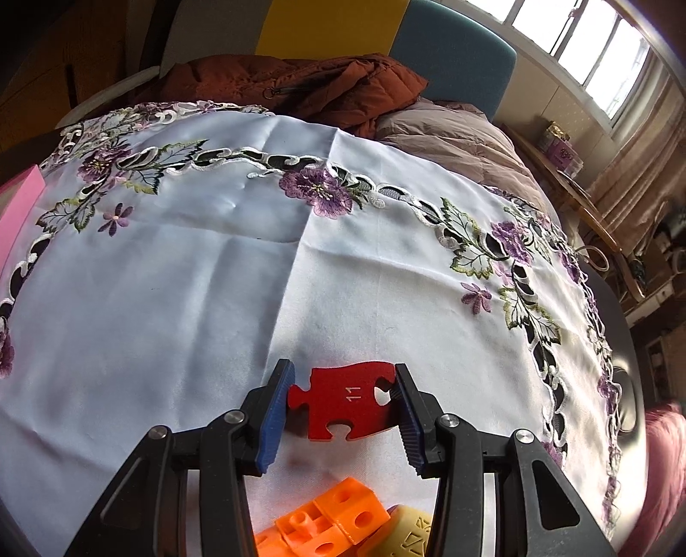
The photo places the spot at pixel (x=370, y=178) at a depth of two hundred eighteen millimetres.
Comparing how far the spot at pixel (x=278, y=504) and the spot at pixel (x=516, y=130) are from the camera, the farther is the spot at pixel (x=516, y=130).
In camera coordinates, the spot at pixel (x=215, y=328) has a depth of one hundred seventeen millimetres.
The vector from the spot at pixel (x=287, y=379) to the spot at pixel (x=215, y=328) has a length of forty-four millimetres.
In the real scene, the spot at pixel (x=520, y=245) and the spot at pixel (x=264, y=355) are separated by two hundred eighty-three millimetres, point to point.
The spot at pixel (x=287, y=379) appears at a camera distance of one hundred six millimetres.
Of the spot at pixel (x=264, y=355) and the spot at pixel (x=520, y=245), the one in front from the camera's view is the spot at pixel (x=264, y=355).
